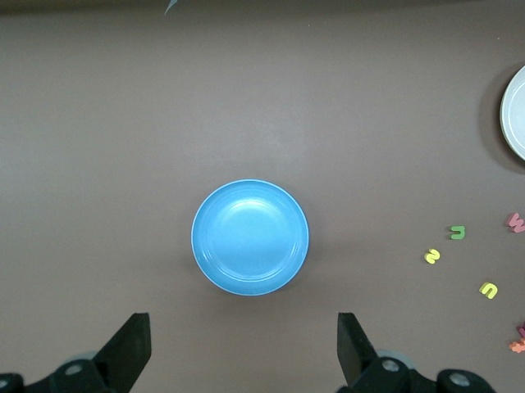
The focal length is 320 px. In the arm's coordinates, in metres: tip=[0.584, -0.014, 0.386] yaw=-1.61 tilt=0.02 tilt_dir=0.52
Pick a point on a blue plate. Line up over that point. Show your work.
Blue plate: at (250, 227)
Going straight down, the gripper lands at: (261, 220)
Gap right in the picture ≈ -0.020 m
Gap up in the picture ≈ -0.012 m
Picture right, in the arm's axes = (cos(yaw), sin(yaw)) = (cos(-1.61), sin(-1.61)) = (-0.039, -0.999)
Picture up, in the arm's axes = (-sin(yaw), cos(yaw)) = (0.999, -0.039)
Move = gap right · picture right + gap up · picture up = -0.020 · (-0.039, -0.999) + (-0.012) · (0.999, -0.039) = (-0.011, 0.020) m
Goal = tip + move = (0.584, -0.014) + (-0.011, 0.020) = (0.573, 0.006) m
Length of the move = √((-0.011)² + 0.020²) = 0.023 m
Lined up before the move (within 0.02 m)? 0.023 ≥ 0.02, so no
